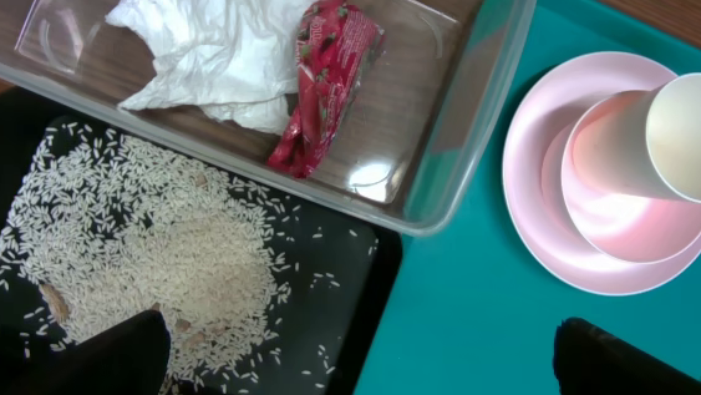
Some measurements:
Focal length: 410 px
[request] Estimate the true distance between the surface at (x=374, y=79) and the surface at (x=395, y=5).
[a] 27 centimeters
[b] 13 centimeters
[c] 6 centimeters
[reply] [c] 6 centimeters
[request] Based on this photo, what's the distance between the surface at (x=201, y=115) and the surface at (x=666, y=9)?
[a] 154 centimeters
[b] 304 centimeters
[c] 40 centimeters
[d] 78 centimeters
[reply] [c] 40 centimeters
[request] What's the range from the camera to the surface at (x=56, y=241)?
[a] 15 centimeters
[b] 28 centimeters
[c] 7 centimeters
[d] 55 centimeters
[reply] [b] 28 centimeters
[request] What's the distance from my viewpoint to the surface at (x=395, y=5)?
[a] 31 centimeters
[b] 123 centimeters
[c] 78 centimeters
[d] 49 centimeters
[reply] [a] 31 centimeters
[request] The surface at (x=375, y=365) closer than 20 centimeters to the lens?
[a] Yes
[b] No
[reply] [b] No
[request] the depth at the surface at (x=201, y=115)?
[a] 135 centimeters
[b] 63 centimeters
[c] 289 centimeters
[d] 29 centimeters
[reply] [d] 29 centimeters
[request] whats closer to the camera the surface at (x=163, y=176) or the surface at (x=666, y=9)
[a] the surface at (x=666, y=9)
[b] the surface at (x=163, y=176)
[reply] [b] the surface at (x=163, y=176)
